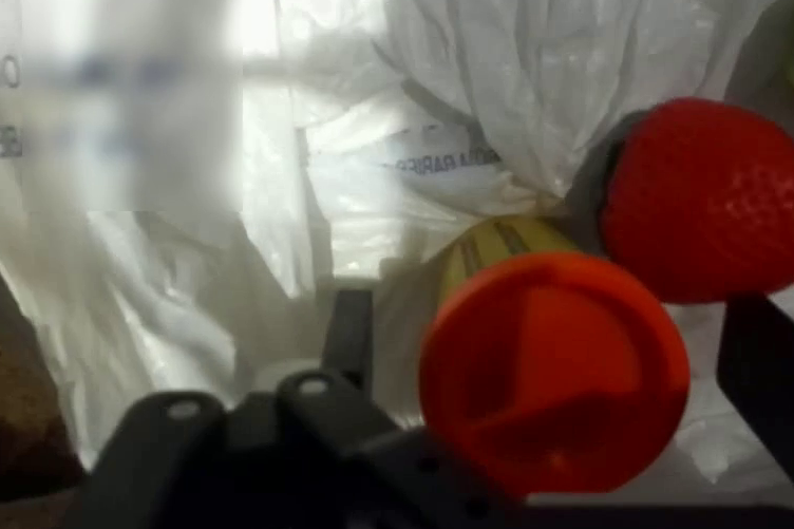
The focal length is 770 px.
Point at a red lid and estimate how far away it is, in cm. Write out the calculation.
Location: (555, 365)
Endpoints: (456, 292), (656, 455)
Apparent span = √((656 - 456)² + (455 - 292)²) = 258 px
True span ≈ 5.1 cm
Depth = focal length · true span / apparent span = 770 · 5.1 / 258 = 15.2 cm
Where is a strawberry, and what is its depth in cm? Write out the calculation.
Location: (724, 212)
Endpoints: (633, 131), (788, 285)
Apparent span = √((788 - 633)² + (285 - 131)²) = 218 px
True span ≈ 4.4 cm
Depth = focal length · true span / apparent span = 770 · 4.4 / 218 = 15.5 cm
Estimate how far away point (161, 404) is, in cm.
11.0
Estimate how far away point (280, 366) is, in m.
0.16
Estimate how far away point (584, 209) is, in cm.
18.3
